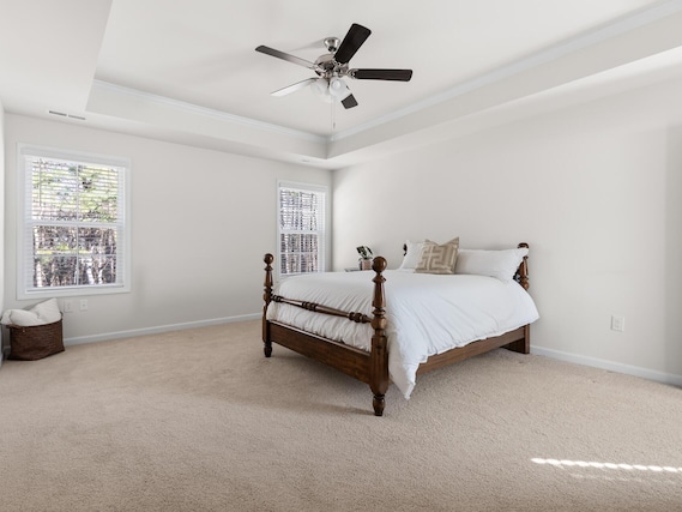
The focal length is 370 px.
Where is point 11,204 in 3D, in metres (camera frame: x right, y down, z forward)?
(-3.16, -0.49, 3.43)

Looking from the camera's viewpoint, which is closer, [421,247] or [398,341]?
[398,341]

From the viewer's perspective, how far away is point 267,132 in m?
4.64

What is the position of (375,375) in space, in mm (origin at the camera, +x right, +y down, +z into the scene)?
(212, 742, 2301)

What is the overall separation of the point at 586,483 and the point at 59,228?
4.69 metres

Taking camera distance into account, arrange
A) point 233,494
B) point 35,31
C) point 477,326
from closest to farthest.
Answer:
1. point 233,494
2. point 35,31
3. point 477,326

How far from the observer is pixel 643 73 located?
2.82 meters

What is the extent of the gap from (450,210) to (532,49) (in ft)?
6.03

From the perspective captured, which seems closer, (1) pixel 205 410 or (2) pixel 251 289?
(1) pixel 205 410

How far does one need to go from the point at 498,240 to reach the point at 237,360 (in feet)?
9.55

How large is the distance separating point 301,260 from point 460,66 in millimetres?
3512

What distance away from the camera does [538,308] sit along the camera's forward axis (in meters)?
3.70

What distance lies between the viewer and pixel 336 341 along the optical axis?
266 cm

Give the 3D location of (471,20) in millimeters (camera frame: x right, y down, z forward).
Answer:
(895, -1617, 2583)

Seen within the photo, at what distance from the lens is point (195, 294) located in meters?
4.63

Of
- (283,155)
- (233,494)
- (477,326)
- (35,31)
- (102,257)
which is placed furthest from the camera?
(283,155)

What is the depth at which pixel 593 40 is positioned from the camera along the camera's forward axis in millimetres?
2782

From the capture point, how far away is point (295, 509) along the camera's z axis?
147 centimetres

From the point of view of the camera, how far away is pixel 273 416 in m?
2.26

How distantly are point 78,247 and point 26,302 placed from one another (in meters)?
0.70

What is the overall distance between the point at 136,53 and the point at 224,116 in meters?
1.38

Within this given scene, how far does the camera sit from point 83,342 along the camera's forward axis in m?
3.81

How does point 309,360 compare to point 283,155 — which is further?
point 283,155
